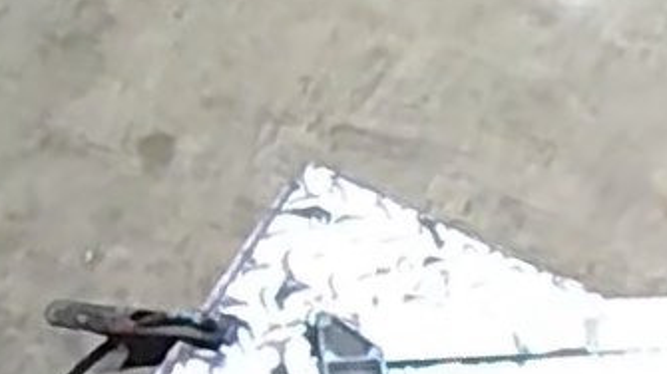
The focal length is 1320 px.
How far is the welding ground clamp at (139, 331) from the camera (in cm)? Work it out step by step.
Opposite edges: (44, 317), (236, 336)
Real size ≈ 14.4 cm
Apparent size = sqrt((236 - 44)^2 + (336 - 317)^2) = 193 px
Distance from the camera = focal length * real size / apparent size = 1320 * 14.4 / 193 = 98.5 cm
